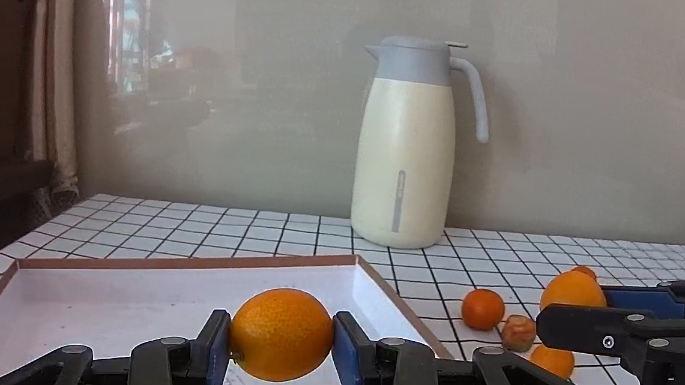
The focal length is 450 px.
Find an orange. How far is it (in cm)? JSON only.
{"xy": [281, 334], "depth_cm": 13.5}
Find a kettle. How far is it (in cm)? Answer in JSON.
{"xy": [407, 136], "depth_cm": 53.5}
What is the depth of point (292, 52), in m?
0.659
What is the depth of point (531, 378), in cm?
8.0
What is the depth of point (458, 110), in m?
0.646
